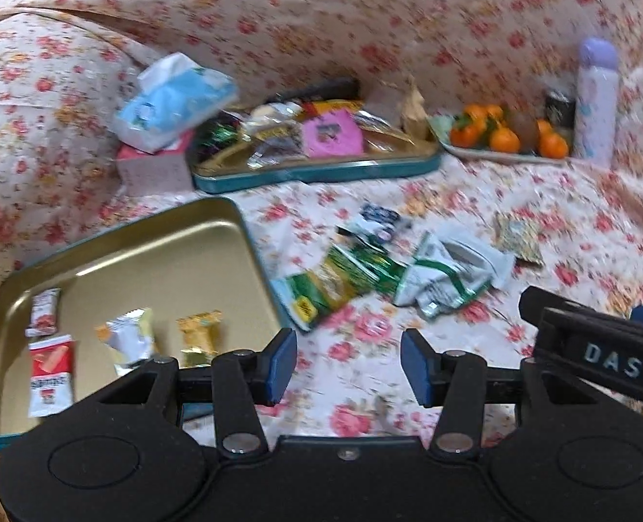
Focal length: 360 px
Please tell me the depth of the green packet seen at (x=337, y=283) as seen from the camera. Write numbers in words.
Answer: twenty-seven centimetres
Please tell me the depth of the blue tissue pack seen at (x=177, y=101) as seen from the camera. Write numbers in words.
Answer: thirty-eight centimetres
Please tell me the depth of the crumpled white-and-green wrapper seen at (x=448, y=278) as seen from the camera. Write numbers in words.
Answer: twenty-five centimetres
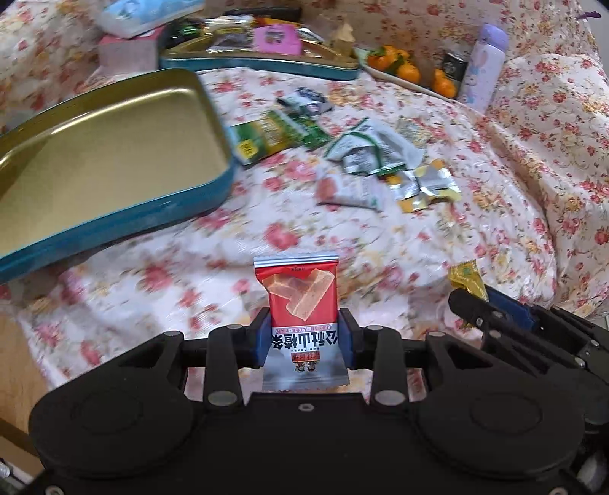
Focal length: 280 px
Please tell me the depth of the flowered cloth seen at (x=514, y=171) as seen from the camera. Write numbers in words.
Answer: thirty-six centimetres
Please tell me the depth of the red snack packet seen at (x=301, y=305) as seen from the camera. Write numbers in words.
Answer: fourteen centimetres
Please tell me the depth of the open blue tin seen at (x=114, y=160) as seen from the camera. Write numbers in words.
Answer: twenty-two centimetres
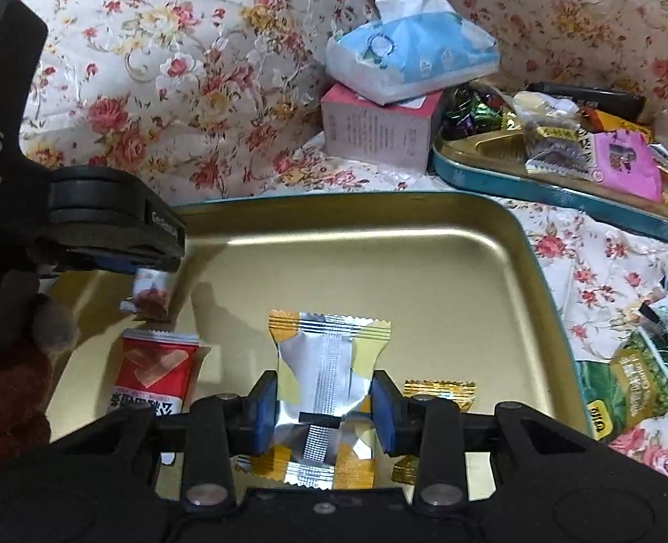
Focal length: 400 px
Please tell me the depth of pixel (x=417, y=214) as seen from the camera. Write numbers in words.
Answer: twenty-six centimetres
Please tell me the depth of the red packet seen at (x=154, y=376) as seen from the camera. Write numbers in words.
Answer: nineteen centimetres
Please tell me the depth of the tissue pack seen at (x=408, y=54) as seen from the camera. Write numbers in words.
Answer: twenty-nine centimetres
